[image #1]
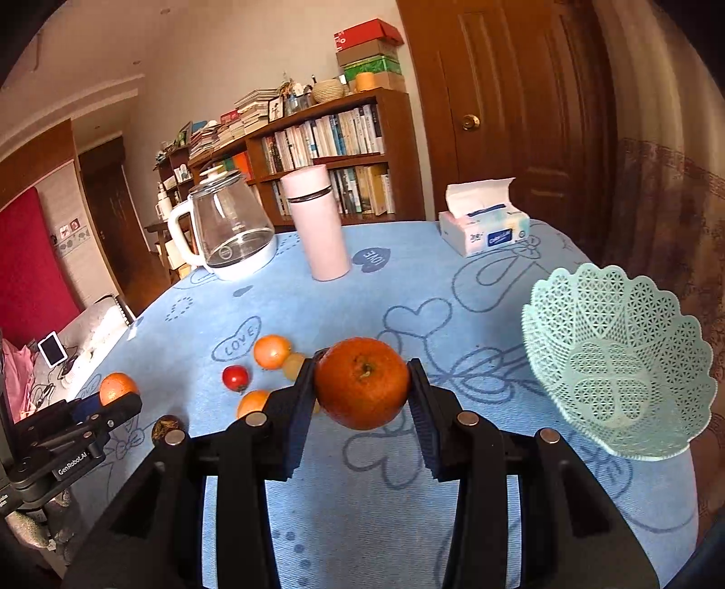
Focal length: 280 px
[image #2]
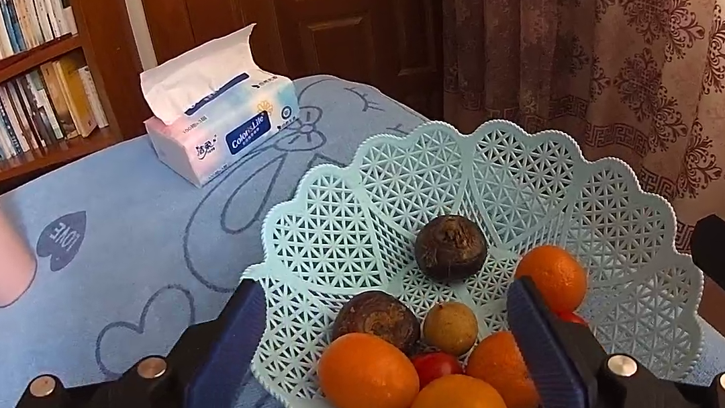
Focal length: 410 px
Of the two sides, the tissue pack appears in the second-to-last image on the right.
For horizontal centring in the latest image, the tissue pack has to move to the right.
